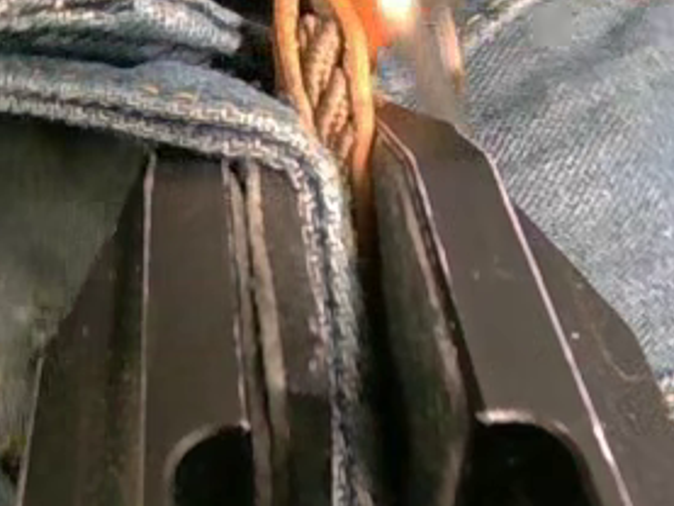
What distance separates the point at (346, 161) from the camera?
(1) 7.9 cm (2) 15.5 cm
(1) 7.9 cm
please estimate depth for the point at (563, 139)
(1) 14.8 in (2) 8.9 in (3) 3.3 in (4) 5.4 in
(4) 5.4 in
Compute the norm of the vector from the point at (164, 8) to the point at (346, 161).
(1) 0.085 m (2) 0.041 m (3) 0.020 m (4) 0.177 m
(3) 0.020 m
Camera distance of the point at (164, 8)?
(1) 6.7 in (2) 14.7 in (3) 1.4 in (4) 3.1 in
(4) 3.1 in
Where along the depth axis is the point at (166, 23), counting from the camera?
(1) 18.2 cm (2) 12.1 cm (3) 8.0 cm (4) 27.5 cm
(3) 8.0 cm
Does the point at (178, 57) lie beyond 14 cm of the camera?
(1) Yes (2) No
(2) No
